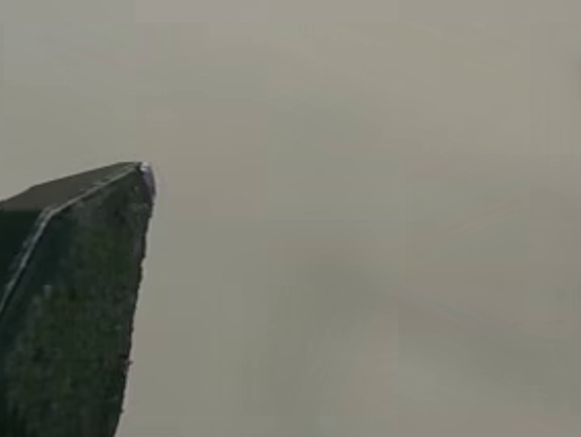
(1) Estimate depth: point (x=54, y=427). Give it in inches. Digits only.
Solution: 2.8
(2) i need the depth for point (x=50, y=394)
Give it in inches. Digits only.
Solution: 2.8
(3) If I'm looking through this camera, how far away is point (x=29, y=277)? Give it in inches. Digits only.
Solution: 2.7
(4) Give me the range from the camera to point (x=52, y=407). Give it in inches. Digits only.
Solution: 2.8
